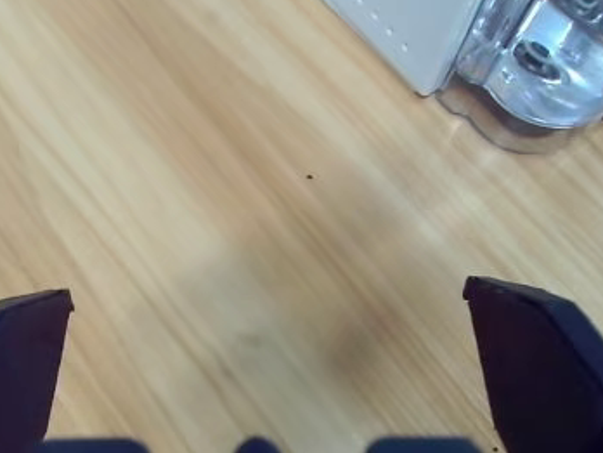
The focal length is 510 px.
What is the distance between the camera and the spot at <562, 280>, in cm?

26.5 centimetres

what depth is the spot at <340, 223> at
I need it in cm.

27.1 centimetres

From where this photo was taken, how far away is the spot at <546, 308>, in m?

0.092 metres

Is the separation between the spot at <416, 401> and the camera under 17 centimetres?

no

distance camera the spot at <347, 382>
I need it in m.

0.240 metres

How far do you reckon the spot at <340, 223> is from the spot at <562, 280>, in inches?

4.4 inches

